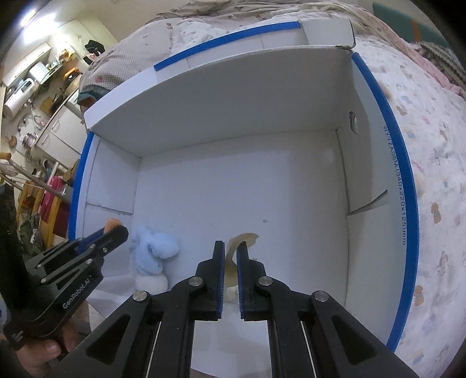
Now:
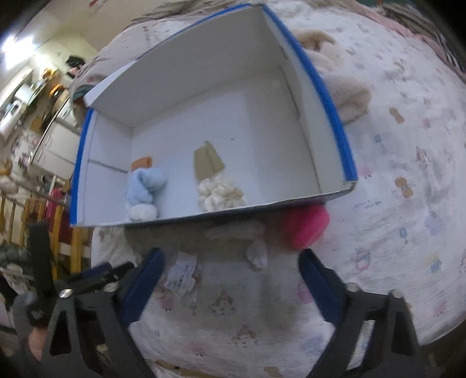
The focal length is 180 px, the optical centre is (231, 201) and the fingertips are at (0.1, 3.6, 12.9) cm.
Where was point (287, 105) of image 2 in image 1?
[338, 190]
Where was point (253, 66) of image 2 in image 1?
[306, 121]
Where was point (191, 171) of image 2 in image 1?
[211, 247]
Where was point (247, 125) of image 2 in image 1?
[288, 208]
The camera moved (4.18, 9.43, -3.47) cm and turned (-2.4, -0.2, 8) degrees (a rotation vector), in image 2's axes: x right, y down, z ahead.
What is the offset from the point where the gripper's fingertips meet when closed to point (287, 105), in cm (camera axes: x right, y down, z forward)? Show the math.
In image 1: (338, 190)
Lens distortion: too large to triangulate
Estimated depth ≈ 20.9 cm
Right of the camera ≈ 7.5 cm
Down from the camera ≈ -13.1 cm
Offset = (right, down, depth) - fingertips = (7.5, -13.1, 20.9) - (0.1, 3.6, 12.9) = (7.4, -16.7, 8.0) cm
Between the fingers? no
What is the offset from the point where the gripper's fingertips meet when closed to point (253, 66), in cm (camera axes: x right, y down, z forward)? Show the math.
In image 1: (306, 121)
Lens distortion: significant, but it mostly cancels in the depth
With the camera's turn undone = (306, 121) rotated by (2.4, 0.2, -8) degrees = (296, 102)
Disparity in x = 296 - 253 = 43 px
Pixels from centre = 296 - 231 = 65 px
Depth = (focal length · move right - pixels from centre · move ahead) / disparity = (180 · 4.18 - 65 · (-3.47)) / 43 = (752.4 - (-225.55)) / 43 = 977.95 / 43 = 22.7 cm
Right of the camera ≈ 3.5 cm
Down from the camera ≈ -21.8 cm
Offset = (right, down, depth) - fingertips = (3.5, -21.8, 22.7) - (0.1, 3.6, 12.9) = (3.4, -25.4, 9.8) cm
Between the fingers? no
